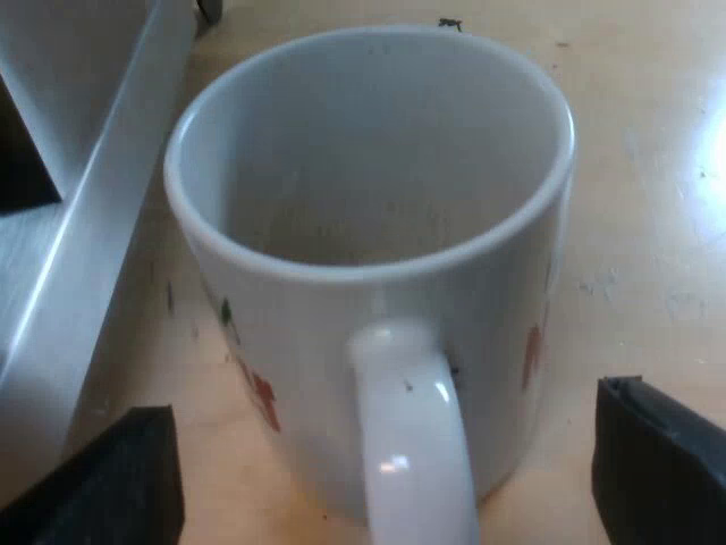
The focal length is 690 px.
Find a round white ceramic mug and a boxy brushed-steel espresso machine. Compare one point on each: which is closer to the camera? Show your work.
Round white ceramic mug: at (369, 181), depth ≈ 18.4 cm
Boxy brushed-steel espresso machine: at (92, 68), depth ≈ 22.4 cm
Compare the depths: 18.4 < 22.4
Answer: round white ceramic mug
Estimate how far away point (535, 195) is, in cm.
12.6
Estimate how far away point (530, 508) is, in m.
0.183
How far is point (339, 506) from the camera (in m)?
0.181
